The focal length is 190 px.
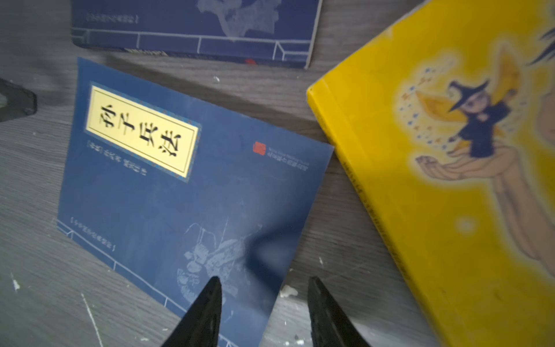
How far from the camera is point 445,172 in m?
0.080

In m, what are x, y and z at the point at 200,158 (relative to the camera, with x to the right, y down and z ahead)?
(-0.039, -0.010, 0.117)

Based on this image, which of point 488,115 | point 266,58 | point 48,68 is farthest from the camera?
point 48,68

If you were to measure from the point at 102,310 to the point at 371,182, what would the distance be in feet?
0.731

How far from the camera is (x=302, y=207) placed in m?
0.099

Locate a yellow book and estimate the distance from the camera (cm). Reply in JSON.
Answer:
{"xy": [450, 180], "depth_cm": 8.0}

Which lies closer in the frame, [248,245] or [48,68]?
[248,245]

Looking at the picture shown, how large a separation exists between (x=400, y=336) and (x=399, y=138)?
0.095 meters

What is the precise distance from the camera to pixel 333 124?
93 millimetres

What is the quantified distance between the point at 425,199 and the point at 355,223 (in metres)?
0.033

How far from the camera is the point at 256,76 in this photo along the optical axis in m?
0.118

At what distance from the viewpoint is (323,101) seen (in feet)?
0.307

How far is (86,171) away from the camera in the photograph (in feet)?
0.479

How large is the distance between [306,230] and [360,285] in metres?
0.038

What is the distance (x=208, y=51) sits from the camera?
119 mm

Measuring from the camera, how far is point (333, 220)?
108 millimetres

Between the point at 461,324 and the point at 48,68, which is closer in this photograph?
the point at 461,324

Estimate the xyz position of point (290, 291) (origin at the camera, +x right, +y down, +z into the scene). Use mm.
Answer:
(15, 65, 116)
